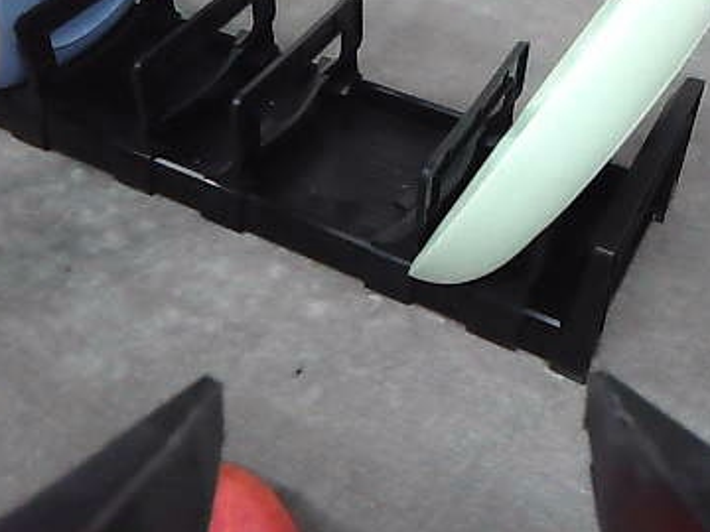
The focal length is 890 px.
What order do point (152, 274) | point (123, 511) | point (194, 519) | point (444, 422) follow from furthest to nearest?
1. point (152, 274)
2. point (444, 422)
3. point (194, 519)
4. point (123, 511)

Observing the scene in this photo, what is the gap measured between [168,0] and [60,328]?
218 mm

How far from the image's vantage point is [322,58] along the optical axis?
1.520 feet

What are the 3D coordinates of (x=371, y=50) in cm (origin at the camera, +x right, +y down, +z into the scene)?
(1.0, -12.9, 52.3)

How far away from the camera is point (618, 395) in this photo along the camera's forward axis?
0.384ft

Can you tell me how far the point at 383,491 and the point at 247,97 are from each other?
0.553 ft

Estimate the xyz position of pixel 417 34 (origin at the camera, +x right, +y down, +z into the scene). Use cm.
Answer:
(3.8, -14.1, 53.3)

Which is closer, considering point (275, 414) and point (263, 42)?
point (275, 414)

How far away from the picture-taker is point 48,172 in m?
0.459

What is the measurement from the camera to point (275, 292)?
0.403m

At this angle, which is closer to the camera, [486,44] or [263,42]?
[263,42]

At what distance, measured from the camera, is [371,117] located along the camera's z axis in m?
0.472

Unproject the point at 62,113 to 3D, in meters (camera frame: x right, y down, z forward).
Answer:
(-0.148, -0.078, 0.457)

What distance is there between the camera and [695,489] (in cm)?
9.2

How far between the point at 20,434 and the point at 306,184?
168mm

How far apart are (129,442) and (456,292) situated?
0.278 meters

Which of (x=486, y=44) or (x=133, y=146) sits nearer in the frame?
(x=133, y=146)

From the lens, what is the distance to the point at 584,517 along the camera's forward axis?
0.330 metres

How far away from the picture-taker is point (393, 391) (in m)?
0.367

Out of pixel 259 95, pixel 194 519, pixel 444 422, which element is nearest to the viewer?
pixel 194 519

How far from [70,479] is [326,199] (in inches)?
13.37

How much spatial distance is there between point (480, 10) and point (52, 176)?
0.273 meters

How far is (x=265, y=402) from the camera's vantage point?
366 mm
